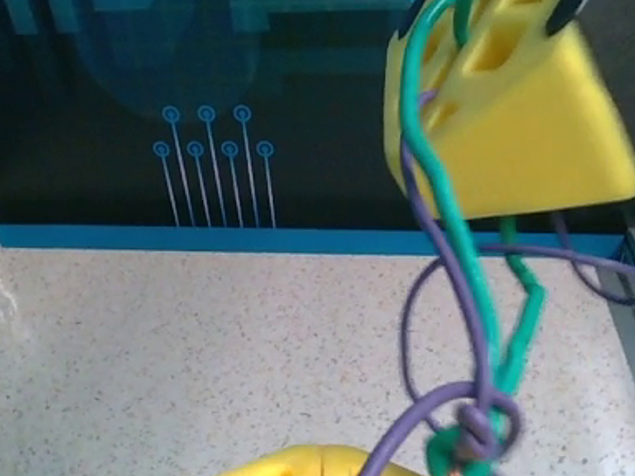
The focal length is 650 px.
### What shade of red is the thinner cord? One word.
Purple.

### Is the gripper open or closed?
It's unclear, since the gripper's jaws can't be made out well enough to tell.

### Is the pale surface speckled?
Yes, with small dark flecks.

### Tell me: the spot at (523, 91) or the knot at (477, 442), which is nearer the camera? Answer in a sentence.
The nearer to the camera, of the spot at (523, 91) and the knot at (477, 442), is the knot at (477, 442).

